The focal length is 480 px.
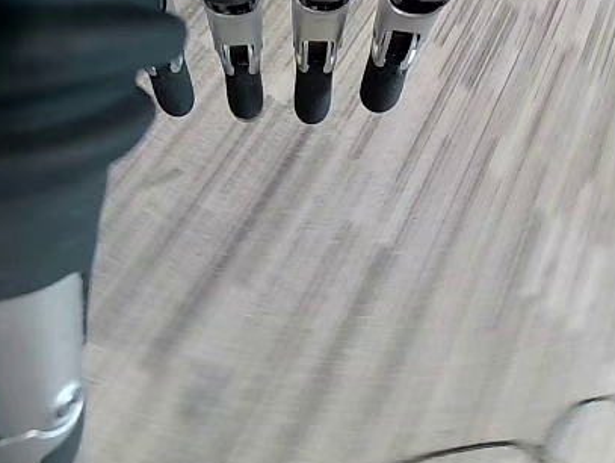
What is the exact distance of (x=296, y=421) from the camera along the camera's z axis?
1.741ft

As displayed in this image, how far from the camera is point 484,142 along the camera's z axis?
2.459 feet

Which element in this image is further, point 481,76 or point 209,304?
point 481,76

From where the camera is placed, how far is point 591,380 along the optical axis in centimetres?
73.8

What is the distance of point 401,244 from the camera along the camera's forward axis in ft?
2.104

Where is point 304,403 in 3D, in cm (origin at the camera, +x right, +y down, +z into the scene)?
(-0.4, 19.3, 53.9)

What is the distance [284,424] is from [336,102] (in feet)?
1.346

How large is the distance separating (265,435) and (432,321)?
0.262 meters

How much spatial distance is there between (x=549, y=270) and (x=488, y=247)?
118 millimetres

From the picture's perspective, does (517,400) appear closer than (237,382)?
No

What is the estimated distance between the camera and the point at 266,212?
1.862ft

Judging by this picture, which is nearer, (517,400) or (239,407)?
(239,407)

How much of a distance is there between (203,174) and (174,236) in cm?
8.2

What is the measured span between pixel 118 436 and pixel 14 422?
446mm

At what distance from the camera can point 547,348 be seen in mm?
713

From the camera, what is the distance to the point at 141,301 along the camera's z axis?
0.485 meters

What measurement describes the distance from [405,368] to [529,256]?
0.280m

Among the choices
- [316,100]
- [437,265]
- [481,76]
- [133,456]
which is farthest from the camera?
[481,76]

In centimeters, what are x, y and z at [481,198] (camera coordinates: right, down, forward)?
(25.3, -4.8, 72.0)

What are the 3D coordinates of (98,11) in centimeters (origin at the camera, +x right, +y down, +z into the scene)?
(-2.3, -2.4, 5.0)

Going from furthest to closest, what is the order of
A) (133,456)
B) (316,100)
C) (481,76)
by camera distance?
(481,76), (133,456), (316,100)

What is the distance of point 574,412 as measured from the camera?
0.712 meters

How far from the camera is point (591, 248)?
0.797 meters
